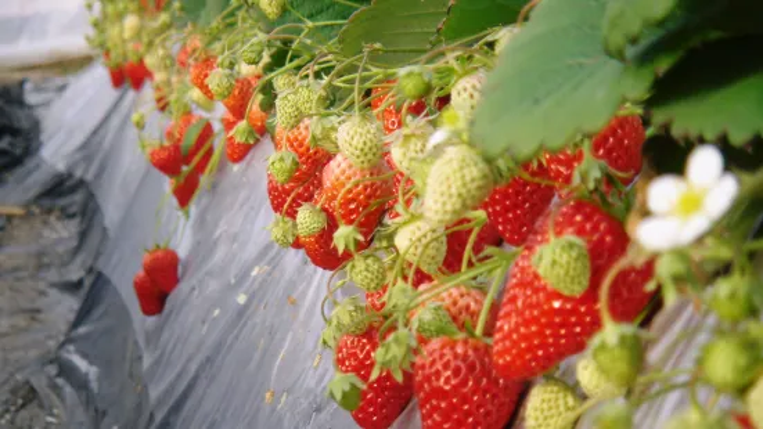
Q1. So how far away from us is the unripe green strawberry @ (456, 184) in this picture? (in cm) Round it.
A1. ~42 cm

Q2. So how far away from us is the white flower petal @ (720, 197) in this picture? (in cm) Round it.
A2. ~34 cm

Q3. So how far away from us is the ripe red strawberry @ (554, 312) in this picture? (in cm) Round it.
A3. ~44 cm

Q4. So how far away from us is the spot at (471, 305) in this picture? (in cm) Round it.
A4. ~52 cm

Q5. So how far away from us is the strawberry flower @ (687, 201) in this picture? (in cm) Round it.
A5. ~35 cm

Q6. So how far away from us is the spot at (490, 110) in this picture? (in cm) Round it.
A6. ~41 cm

